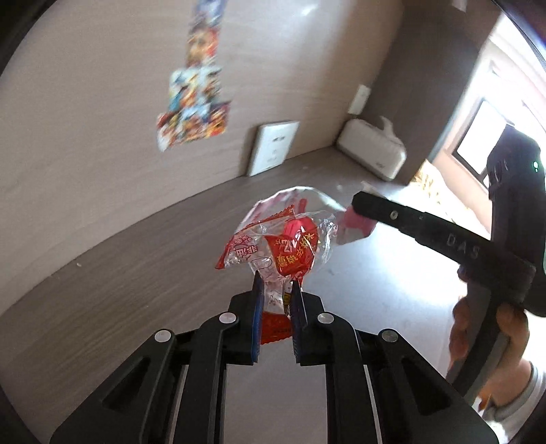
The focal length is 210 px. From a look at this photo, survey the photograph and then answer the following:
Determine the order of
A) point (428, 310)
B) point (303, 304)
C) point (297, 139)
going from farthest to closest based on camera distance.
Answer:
1. point (297, 139)
2. point (428, 310)
3. point (303, 304)

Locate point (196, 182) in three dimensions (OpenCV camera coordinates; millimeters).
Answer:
(-96, -57, 246)

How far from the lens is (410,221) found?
0.112m

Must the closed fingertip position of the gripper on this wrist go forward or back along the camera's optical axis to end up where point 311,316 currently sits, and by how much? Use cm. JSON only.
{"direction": "back", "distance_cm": 5.0}

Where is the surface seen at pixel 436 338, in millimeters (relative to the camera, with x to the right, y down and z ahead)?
(237, 158, 203)

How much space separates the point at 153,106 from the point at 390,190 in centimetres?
48.7

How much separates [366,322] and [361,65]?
470 millimetres

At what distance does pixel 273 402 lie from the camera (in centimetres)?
12.9

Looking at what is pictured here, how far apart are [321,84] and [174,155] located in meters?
0.263

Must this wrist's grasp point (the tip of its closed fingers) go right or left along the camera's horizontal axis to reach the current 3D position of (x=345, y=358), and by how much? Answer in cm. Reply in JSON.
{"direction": "right", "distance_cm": 2.3}

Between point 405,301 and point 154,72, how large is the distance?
37.6 cm

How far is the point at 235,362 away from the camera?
0.066 metres

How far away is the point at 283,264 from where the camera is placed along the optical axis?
101 mm

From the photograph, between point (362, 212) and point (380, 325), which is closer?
point (362, 212)

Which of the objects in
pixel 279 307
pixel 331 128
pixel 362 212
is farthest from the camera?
pixel 331 128

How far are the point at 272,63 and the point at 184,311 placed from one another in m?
0.277

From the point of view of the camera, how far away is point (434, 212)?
0.467 metres

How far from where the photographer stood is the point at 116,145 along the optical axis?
0.428ft

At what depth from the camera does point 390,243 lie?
306 millimetres

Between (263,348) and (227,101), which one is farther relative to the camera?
(227,101)

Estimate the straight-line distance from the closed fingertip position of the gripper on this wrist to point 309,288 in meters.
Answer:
0.096

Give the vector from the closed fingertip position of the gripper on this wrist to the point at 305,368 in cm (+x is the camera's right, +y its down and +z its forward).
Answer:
(2.9, 9.0, 2.6)

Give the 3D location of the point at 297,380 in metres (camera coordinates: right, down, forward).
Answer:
(0.021, 0.132, 0.147)

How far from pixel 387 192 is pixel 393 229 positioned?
129mm

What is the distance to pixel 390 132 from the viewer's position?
1.337 ft

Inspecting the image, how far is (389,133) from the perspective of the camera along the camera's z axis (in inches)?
16.07

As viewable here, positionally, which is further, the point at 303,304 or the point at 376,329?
the point at 376,329
